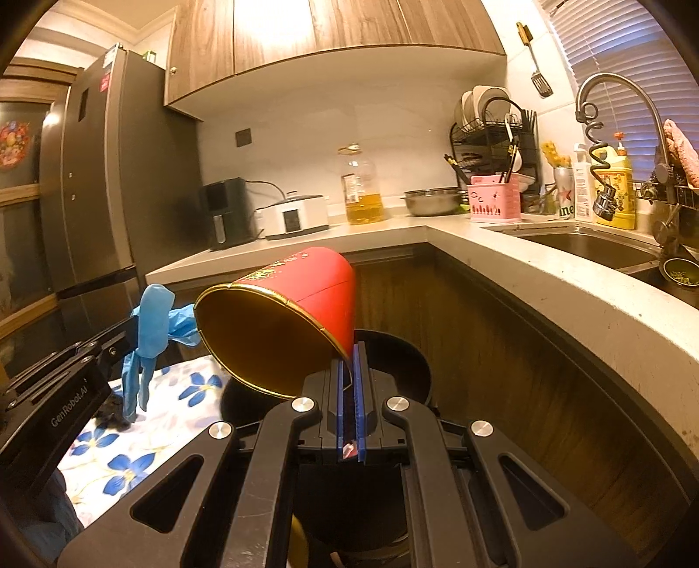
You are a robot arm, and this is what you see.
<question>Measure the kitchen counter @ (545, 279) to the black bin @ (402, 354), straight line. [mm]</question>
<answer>188 mm</answer>
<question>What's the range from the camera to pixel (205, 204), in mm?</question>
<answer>1024 mm</answer>
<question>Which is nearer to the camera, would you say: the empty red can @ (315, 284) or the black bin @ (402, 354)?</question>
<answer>the empty red can</answer>
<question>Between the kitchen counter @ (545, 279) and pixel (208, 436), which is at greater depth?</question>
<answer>the kitchen counter @ (545, 279)</answer>
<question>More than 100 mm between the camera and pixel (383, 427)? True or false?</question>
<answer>false</answer>
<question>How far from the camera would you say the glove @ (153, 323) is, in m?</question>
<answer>0.121 m</answer>
